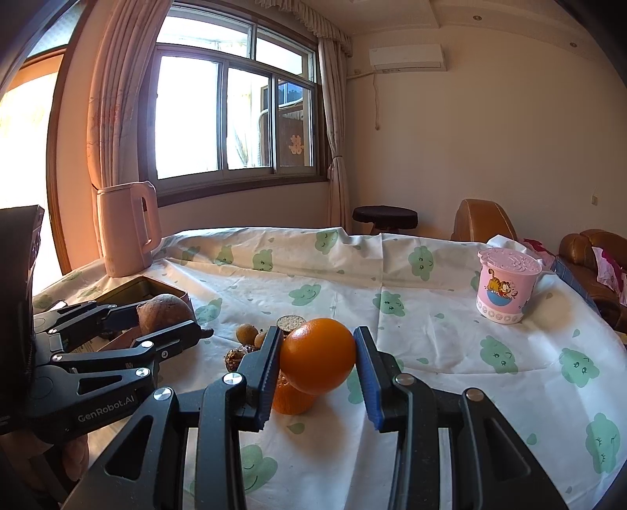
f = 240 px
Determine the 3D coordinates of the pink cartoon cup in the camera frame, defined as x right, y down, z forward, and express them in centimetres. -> (24.4, 0.4, 23.0)
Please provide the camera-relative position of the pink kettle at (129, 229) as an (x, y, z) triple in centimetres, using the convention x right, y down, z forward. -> (-42.9, -9.4, 42.5)
